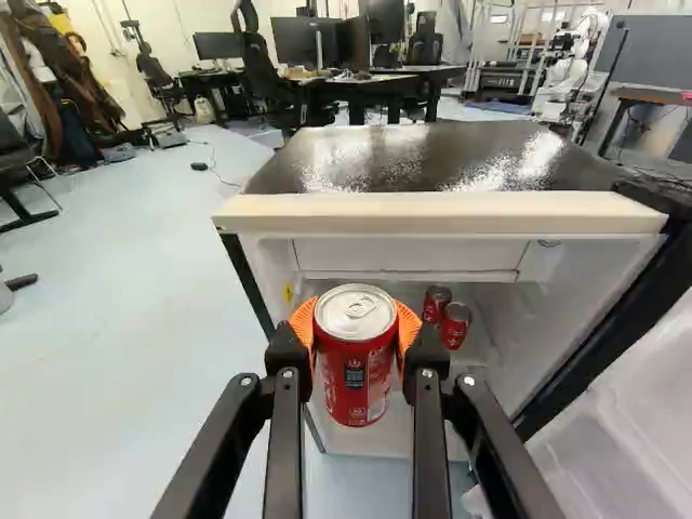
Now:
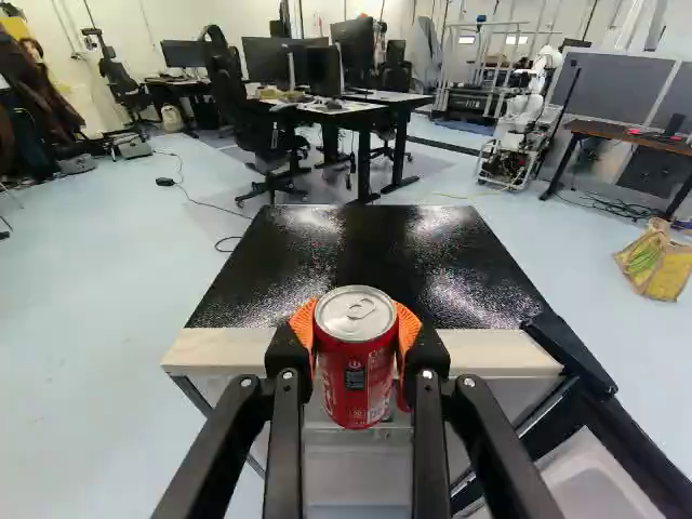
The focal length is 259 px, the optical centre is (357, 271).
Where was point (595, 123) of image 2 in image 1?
[644, 90]
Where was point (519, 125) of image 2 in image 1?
[560, 94]
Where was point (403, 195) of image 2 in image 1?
hidden
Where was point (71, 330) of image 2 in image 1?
[115, 293]
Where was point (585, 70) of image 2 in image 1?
[633, 34]
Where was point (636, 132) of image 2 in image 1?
[690, 97]
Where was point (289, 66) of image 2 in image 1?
[317, 45]
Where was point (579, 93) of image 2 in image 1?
[625, 60]
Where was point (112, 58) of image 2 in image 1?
[149, 53]
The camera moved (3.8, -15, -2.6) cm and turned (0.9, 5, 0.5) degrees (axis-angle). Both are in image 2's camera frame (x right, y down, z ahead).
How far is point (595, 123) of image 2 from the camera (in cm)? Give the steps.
Match in image 1: (644, 90)
Lens distortion: too large to triangulate
Depth by eye ~ 229.1 cm
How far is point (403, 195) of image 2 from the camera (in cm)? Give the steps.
Match in image 1: hidden, so can't triangulate
Depth by eye ~ 261.0 cm
